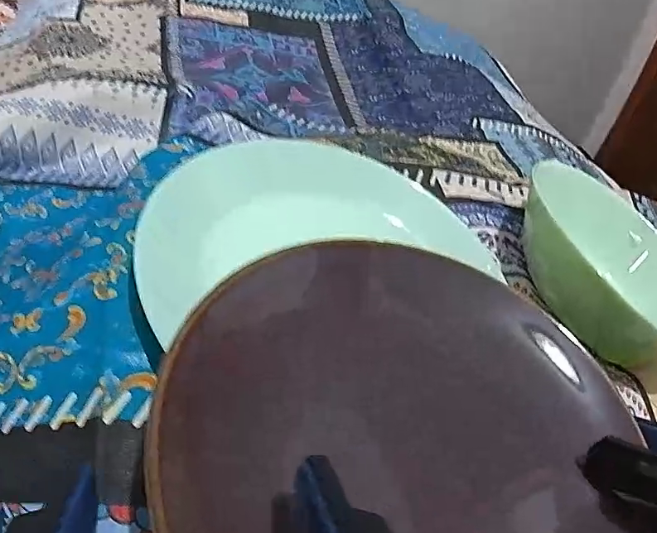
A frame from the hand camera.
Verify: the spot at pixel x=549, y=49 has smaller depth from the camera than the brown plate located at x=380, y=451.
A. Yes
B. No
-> B
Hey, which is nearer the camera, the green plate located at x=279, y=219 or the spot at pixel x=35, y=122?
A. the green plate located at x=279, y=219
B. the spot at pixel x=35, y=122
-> A
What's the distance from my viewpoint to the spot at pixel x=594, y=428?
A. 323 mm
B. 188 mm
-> B
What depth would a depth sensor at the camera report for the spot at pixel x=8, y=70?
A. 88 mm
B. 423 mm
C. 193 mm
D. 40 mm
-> B
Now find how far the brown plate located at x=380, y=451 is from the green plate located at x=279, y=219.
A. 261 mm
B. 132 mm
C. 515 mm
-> B
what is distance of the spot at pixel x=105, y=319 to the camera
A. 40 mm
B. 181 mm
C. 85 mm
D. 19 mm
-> B
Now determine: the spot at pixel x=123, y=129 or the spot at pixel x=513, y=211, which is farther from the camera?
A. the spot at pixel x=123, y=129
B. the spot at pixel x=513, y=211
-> A
